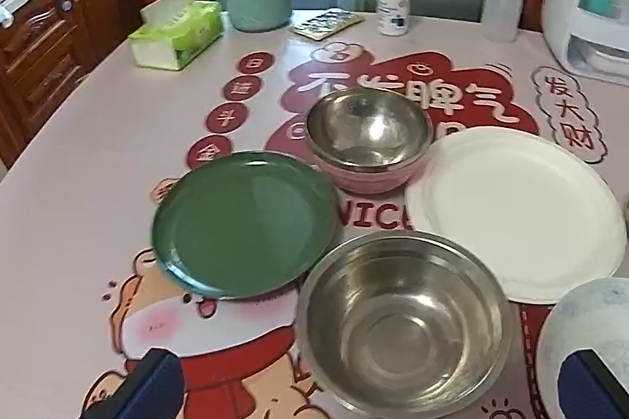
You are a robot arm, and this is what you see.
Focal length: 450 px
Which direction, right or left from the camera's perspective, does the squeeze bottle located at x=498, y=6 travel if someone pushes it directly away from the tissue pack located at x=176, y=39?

Right.

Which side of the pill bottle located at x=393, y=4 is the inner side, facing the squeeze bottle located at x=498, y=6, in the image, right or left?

Right.

